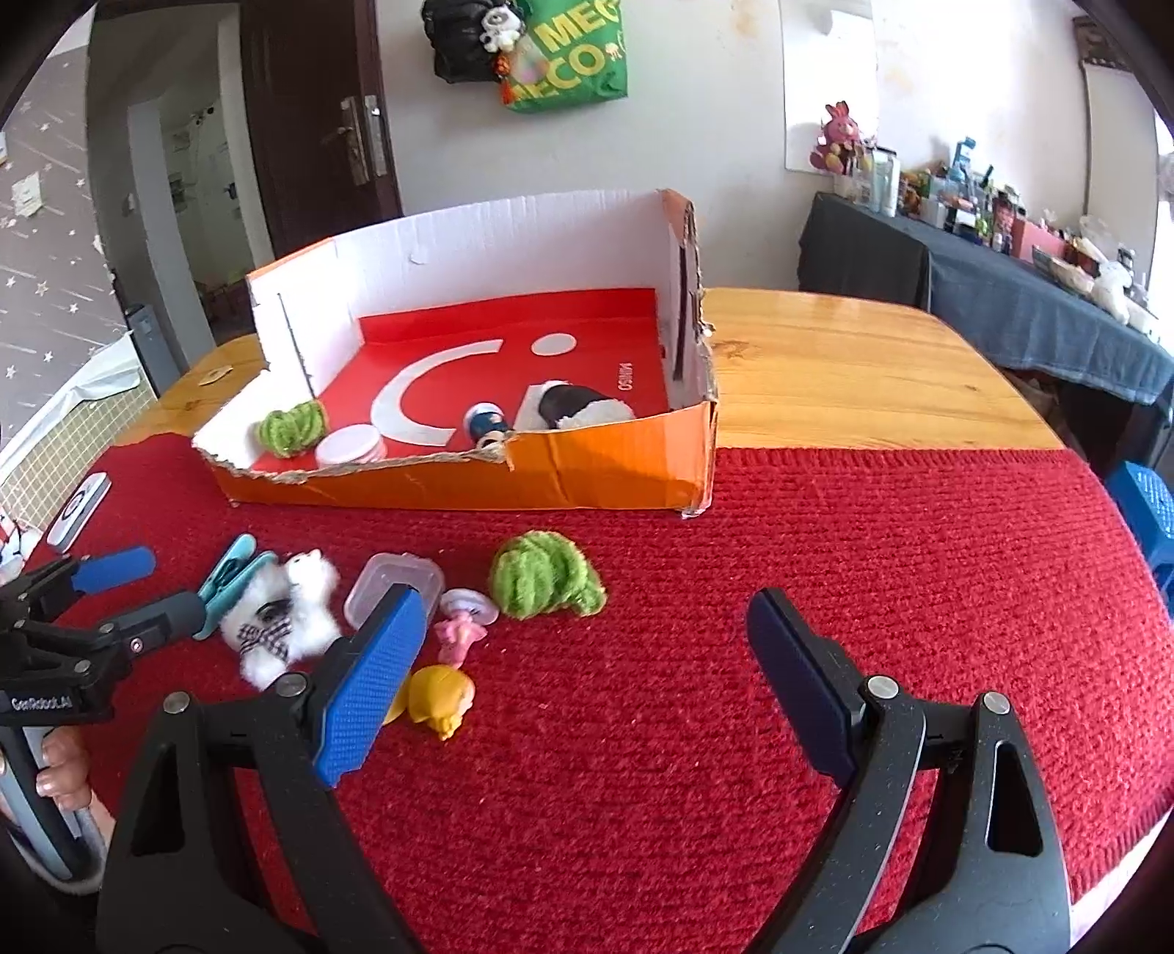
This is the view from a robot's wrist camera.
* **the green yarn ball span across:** 3.7 cm
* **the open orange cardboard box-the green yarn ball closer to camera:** the green yarn ball
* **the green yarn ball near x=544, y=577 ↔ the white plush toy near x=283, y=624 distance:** 10.4 cm
